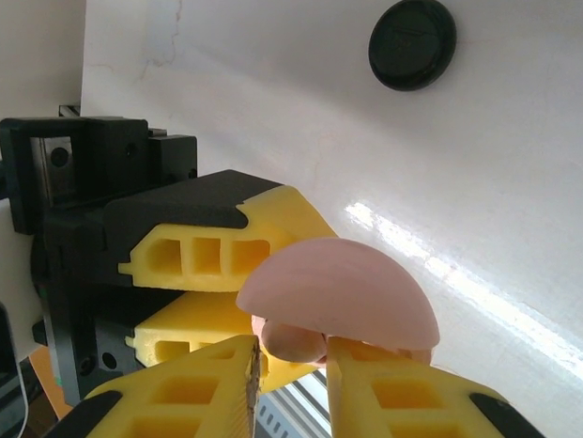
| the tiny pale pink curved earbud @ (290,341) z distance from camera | 9 cm |
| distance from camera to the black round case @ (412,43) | 20 cm |
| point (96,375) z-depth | 12 cm |
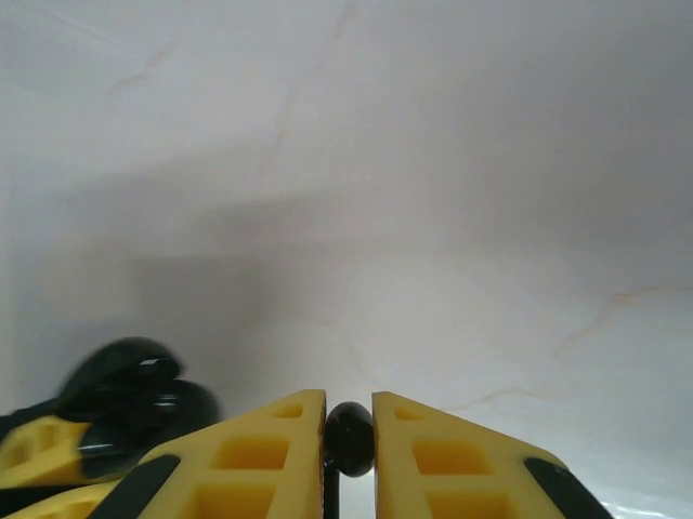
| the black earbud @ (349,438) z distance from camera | 9 cm |
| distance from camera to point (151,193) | 27 cm |
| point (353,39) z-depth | 19 cm |
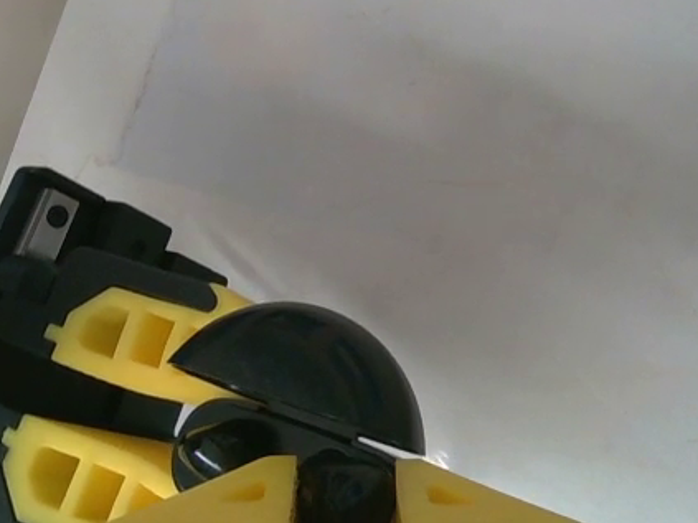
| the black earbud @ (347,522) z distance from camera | 8 cm |
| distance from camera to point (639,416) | 19 cm |
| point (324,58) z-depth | 31 cm |
